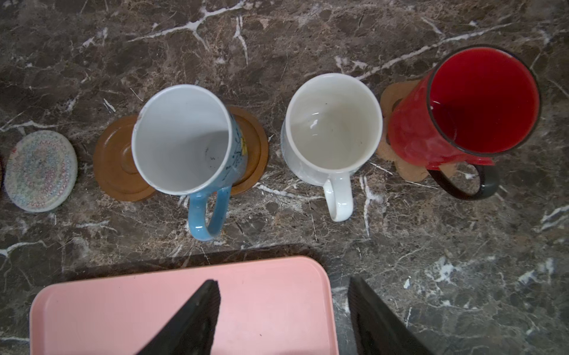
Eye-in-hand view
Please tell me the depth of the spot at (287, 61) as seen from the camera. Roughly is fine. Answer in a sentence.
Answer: It's roughly 11in from the lens.
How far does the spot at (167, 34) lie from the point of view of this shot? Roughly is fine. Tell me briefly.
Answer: Looks like 11in.
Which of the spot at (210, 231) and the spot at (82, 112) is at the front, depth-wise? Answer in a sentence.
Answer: The nearer one is the spot at (210, 231).
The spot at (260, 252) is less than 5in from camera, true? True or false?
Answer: False
